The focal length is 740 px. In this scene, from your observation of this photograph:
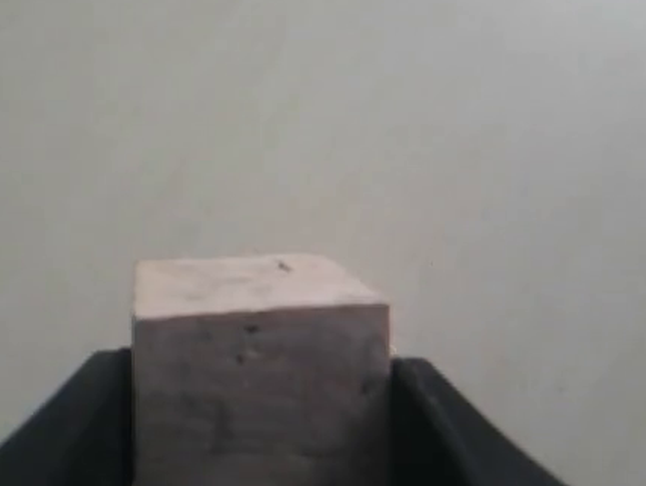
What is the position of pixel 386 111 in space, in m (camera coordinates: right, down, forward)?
(0.040, -0.082, 0.467)

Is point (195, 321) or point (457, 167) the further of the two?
point (457, 167)

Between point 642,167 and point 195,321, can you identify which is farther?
point 642,167

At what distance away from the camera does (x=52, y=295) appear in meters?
0.427

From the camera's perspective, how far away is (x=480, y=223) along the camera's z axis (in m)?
0.455

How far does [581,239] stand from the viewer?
0.456 m

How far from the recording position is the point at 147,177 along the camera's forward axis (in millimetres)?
447

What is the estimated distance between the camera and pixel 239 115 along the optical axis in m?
0.460

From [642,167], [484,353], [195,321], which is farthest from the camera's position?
[642,167]

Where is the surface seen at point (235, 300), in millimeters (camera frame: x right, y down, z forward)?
(-13, 9, 112)

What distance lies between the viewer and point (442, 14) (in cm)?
48.5

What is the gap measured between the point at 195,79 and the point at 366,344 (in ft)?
1.254

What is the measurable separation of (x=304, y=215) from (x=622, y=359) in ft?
0.642

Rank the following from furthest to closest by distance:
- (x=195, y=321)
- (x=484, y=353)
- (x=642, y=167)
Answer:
1. (x=642, y=167)
2. (x=484, y=353)
3. (x=195, y=321)

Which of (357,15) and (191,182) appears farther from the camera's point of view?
(357,15)

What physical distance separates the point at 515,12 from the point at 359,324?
427mm

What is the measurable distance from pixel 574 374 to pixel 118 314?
260mm

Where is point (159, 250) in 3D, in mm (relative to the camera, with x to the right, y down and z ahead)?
(-97, 5, 438)

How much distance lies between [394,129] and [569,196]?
0.111 metres

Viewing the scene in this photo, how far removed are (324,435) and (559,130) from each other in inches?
15.74

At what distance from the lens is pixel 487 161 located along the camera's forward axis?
0.464 metres

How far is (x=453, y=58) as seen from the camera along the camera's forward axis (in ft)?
1.569

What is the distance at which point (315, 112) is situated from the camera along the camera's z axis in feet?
1.523
